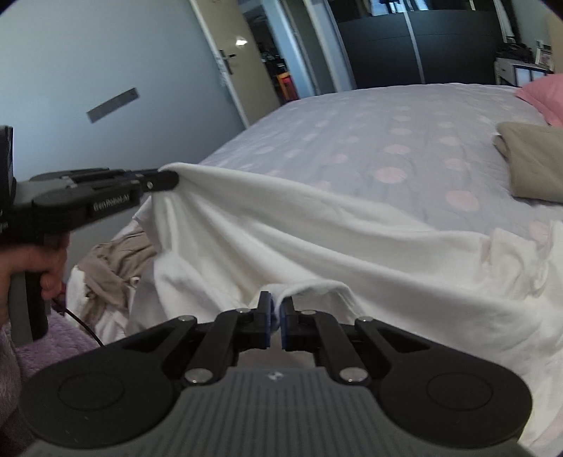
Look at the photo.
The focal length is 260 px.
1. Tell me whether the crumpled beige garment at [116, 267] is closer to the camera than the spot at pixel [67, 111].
yep
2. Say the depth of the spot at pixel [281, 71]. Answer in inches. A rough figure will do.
approximately 145 inches
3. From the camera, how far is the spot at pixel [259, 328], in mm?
approximately 93 millimetres
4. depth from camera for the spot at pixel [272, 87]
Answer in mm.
approximately 2595 millimetres
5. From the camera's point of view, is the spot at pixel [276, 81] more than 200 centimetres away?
yep
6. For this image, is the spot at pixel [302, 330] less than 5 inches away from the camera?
yep
